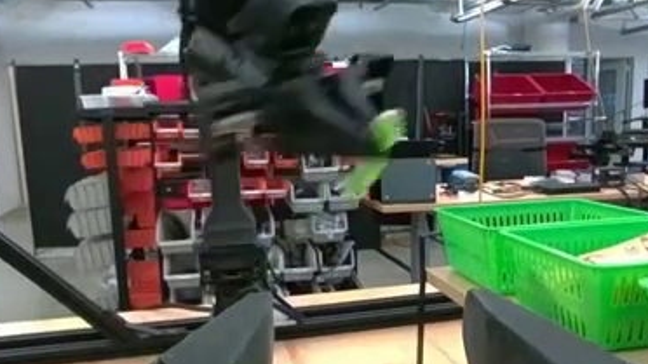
Lateral offset direction of the basket at [582, 293] relative to the TCP: left or right?
=> right
How much more forward travel do the fingers need to be level with the basket at [582, 293]? (in centimetres)
=> roughly 19.6 centimetres
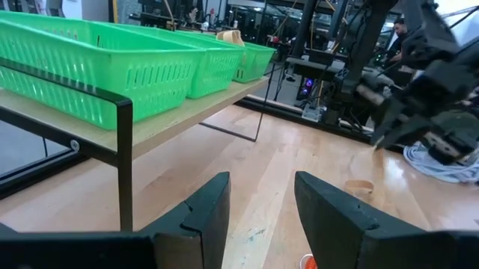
Lateral offset direction of the basket at [140, 66] relative to the TCP: left or right?
=> left
How much more forward travel do the fingers need to be level with the basket at [140, 66]? (in centimetres)
=> roughly 6.8 centimetres
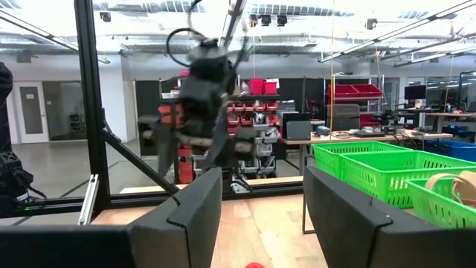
Lateral offset direction of the basket at [375, 171] relative to the TCP: left or right?
=> right
How much more forward travel do the fingers need to be level with the basket at [375, 171]? (in centimetres)
=> roughly 18.6 centimetres
